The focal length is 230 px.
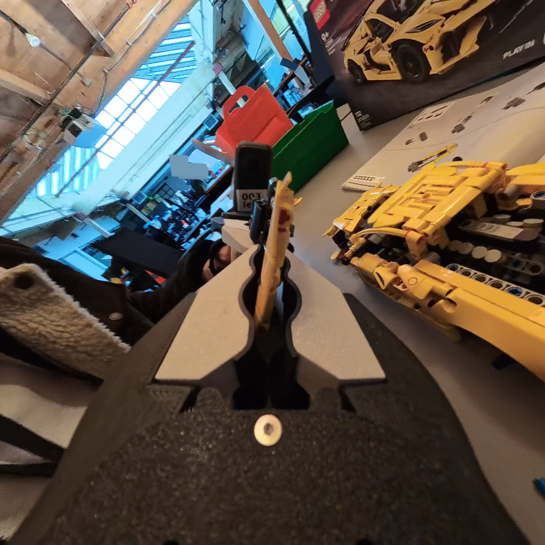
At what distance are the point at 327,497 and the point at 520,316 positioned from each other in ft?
0.397

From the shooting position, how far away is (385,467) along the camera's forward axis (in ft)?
0.145

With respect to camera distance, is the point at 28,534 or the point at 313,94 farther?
the point at 313,94

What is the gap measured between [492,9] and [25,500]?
0.679 metres

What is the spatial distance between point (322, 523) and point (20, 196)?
6.029 meters

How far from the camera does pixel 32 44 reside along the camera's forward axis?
2.699 meters

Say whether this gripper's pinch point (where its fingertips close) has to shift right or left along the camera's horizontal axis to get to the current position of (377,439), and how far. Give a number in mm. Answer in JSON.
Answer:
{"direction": "right", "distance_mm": 23}

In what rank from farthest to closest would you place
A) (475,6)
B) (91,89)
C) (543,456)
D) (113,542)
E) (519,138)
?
1. (91,89)
2. (475,6)
3. (519,138)
4. (543,456)
5. (113,542)

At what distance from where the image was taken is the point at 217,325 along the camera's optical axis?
3.16 inches

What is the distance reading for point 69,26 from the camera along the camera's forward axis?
305.4 centimetres

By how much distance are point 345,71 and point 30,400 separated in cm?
71.3

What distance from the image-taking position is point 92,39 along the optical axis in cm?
342.4

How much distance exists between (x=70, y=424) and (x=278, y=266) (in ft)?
0.906

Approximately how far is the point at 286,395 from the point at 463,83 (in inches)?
20.30

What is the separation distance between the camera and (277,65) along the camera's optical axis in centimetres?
461.4

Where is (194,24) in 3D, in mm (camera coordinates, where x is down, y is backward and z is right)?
(-5098, -4696, -1612)

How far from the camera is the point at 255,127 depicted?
102.9cm

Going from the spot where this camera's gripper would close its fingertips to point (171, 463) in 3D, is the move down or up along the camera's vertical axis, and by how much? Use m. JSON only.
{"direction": "down", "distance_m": 0.053}

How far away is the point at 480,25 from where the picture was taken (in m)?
0.300

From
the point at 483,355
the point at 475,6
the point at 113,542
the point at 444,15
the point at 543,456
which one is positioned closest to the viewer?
the point at 113,542

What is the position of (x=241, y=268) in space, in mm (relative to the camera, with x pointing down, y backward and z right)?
(-2, -110, -15)

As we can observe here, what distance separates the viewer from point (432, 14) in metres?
0.326

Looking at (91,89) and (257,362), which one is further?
(91,89)

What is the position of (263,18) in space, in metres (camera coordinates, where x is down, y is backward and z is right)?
(-4.451, -4.008, -0.162)

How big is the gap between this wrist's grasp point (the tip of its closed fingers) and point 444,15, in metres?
0.448

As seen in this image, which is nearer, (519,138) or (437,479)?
(437,479)

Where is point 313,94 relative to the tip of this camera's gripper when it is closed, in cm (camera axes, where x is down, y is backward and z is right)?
(-76.8, -85.2, 18.0)
